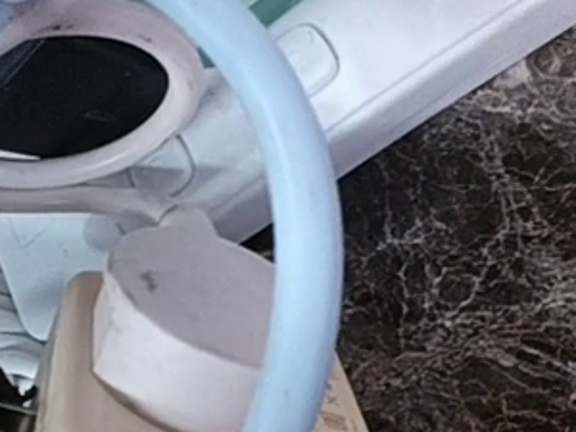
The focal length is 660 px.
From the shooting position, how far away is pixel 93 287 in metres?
0.104

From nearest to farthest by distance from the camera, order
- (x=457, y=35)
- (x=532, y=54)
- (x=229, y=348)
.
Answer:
(x=229, y=348), (x=457, y=35), (x=532, y=54)

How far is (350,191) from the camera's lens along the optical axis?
17.0cm

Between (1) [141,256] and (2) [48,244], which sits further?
(2) [48,244]

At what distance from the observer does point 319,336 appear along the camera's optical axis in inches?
2.49

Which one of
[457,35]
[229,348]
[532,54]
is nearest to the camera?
[229,348]

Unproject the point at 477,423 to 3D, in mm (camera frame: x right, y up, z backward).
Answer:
(47, -48, -150)

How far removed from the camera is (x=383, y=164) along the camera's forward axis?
16.7cm

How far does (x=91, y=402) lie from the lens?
8.3 centimetres

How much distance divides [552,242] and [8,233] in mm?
143

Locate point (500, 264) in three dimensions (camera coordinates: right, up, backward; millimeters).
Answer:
(51, -10, -153)

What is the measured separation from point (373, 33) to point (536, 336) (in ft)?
0.255

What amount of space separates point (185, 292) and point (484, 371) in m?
0.089

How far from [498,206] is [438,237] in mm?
17

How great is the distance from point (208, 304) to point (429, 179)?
8.7 centimetres

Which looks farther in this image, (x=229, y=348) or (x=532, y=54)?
(x=532, y=54)

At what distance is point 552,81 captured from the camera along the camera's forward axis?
153 mm

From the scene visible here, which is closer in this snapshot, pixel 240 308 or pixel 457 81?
pixel 240 308

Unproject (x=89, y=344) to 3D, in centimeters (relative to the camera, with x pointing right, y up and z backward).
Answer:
(-2.9, -1.9, -9.3)

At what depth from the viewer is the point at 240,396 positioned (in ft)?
0.280

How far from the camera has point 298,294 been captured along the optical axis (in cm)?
6.3

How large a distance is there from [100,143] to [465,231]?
87 millimetres

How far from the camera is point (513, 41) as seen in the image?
143mm
